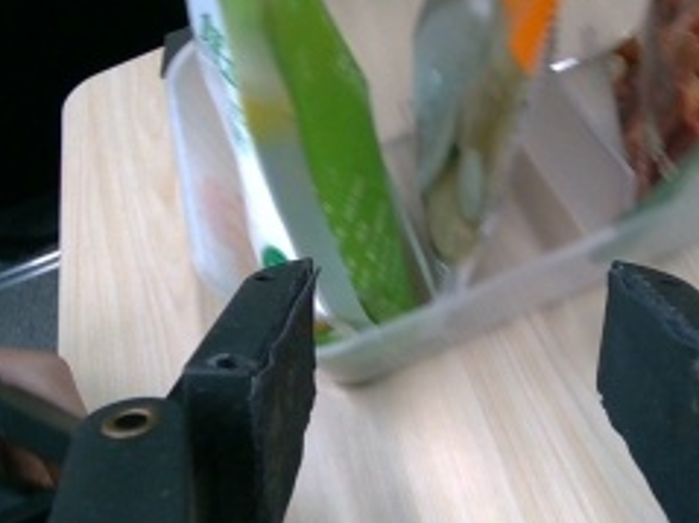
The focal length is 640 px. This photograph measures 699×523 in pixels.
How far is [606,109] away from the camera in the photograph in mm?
310

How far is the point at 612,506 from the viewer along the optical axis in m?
0.217

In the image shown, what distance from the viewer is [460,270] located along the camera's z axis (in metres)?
0.224

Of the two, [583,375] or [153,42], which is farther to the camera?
[153,42]

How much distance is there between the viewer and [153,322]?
0.321 meters

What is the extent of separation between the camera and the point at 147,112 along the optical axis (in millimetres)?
414

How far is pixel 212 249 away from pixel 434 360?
10.4 centimetres

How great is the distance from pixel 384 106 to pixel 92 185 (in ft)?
0.616

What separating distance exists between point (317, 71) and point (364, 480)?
155 millimetres

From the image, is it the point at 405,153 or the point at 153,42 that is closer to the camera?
the point at 405,153

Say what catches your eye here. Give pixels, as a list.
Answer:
- clear plastic tray [598, 252]

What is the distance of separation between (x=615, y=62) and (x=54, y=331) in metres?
1.136

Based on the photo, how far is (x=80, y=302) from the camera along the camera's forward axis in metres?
0.342

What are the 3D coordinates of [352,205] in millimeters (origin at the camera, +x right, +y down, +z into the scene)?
(1, -18, 211)

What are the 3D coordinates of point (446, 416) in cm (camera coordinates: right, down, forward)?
(3.9, 6.2, 25.2)

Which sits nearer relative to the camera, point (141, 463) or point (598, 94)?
point (141, 463)

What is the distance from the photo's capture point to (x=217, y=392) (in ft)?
0.229

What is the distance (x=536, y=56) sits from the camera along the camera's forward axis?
0.167 m
